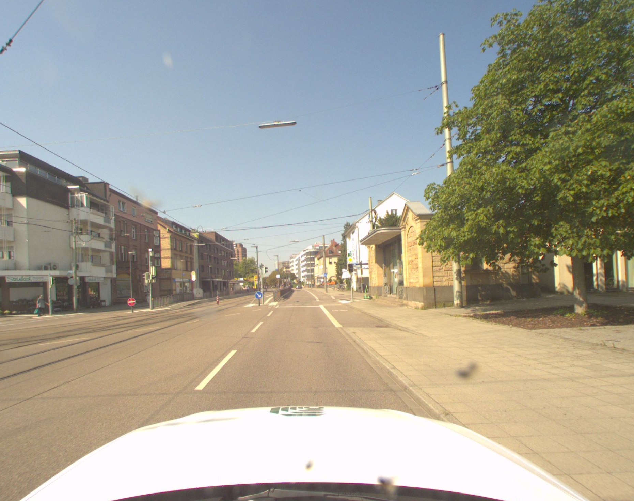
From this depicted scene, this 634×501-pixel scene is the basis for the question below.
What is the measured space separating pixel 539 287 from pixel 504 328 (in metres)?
8.86

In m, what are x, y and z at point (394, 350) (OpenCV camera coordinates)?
(1.68, 2.17, 7.20)

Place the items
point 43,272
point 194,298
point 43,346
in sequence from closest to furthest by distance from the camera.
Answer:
point 43,346 < point 43,272 < point 194,298

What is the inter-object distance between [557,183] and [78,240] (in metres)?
37.8

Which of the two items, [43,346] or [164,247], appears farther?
[164,247]

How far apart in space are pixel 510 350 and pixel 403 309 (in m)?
10.5

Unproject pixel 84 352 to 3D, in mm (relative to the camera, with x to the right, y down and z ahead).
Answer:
(-6309, 2712, 8262)

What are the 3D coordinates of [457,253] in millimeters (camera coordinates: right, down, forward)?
(4168, 130, 10310)

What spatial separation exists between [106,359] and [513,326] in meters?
10.9

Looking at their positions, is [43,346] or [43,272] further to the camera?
[43,272]

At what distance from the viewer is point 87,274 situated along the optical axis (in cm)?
3155

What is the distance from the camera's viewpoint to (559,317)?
10214 millimetres

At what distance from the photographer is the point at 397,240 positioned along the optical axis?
20.4m

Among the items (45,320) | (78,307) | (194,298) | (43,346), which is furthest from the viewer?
(194,298)

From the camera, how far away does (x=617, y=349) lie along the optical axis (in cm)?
629

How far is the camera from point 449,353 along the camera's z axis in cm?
678

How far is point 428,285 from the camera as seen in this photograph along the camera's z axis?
15518 mm

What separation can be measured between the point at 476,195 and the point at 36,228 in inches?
1361

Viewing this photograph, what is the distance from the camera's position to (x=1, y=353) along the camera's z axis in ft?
27.9

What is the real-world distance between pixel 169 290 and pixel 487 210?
5860 centimetres

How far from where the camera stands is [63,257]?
30780 mm

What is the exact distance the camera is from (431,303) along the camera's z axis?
1589cm
